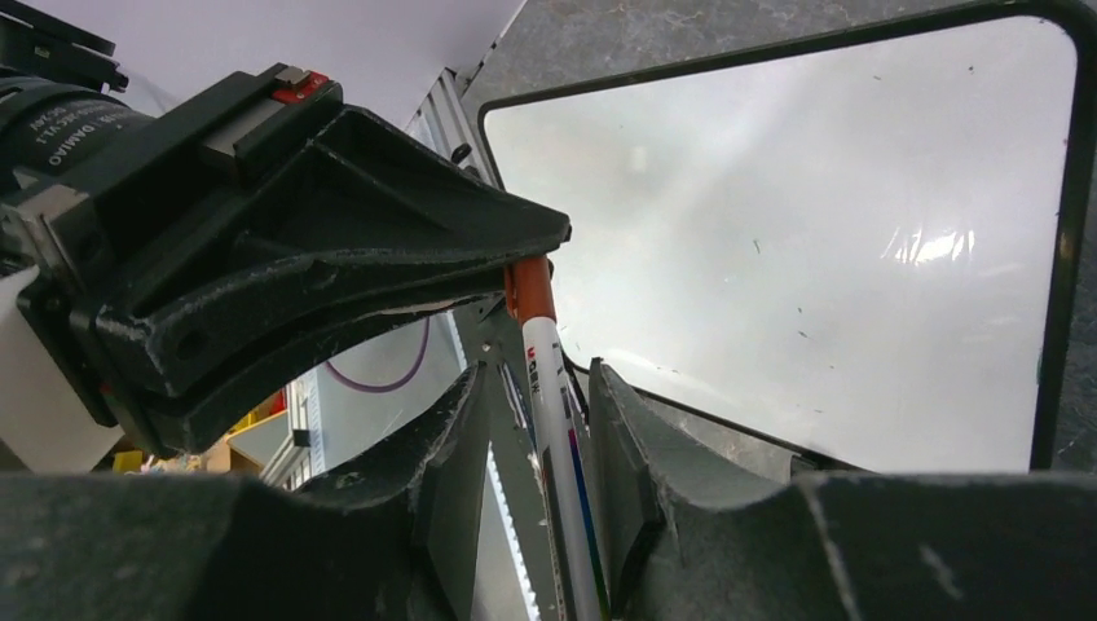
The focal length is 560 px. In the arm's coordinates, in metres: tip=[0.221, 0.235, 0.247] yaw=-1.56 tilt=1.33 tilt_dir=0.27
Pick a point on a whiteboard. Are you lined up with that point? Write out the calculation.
Whiteboard: pixel (809, 197)
Spot straight below the gripper: (543, 376)
Gap right in the image ≈ 0.040 m
Gap up in the image ≈ 0.084 m
Image right, in the arm's axes = (cos(yaw), sin(yaw)) = (cos(-1.56), sin(-1.56)) = (0.011, -1.000)
Image up, in the arm's axes = (-sin(yaw), cos(yaw)) = (1.000, 0.011)
Move = gap right × image right + gap up × image up = 0.040 × (0.011, -1.000) + 0.084 × (1.000, 0.011) = (0.084, -0.039) m
Goal = tip + move = (0.221, 0.235) + (0.084, -0.039) = (0.305, 0.196) m
Distance to move = √(0.084² + (-0.039)²) = 0.093 m
Lined up (within 0.02 m)? 0.093 ≥ 0.02, so no
